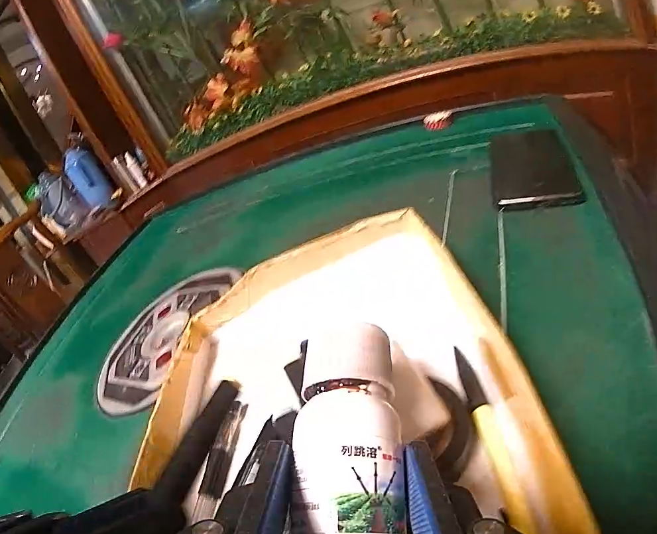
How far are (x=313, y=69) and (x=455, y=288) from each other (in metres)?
1.270

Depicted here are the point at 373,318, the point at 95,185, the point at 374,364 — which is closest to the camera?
the point at 374,364

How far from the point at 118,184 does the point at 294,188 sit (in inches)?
57.60

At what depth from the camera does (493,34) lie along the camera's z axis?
3.279ft

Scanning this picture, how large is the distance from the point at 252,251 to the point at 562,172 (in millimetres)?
315

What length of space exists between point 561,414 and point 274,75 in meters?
1.401

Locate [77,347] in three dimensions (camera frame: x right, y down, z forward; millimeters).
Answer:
(-344, 93, 474)

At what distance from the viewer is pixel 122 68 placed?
138.4cm

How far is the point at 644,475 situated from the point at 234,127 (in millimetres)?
1506

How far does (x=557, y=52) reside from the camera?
2.960 ft

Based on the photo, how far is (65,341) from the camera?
1.719 feet

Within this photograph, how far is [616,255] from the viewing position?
21.2 centimetres

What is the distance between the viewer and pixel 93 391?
1.168ft

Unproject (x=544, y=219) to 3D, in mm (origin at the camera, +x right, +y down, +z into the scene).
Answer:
(157, -41, 270)

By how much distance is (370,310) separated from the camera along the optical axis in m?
0.244

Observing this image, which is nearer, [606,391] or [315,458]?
[315,458]

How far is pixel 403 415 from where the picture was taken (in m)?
0.141

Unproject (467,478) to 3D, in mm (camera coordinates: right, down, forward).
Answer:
(56, 84, 141)

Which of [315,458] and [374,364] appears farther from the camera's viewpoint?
[374,364]

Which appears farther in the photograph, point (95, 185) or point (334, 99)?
point (95, 185)

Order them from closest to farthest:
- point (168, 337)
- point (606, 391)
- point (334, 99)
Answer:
point (606, 391), point (168, 337), point (334, 99)

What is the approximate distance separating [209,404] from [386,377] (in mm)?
159

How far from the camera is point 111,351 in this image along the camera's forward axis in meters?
0.409
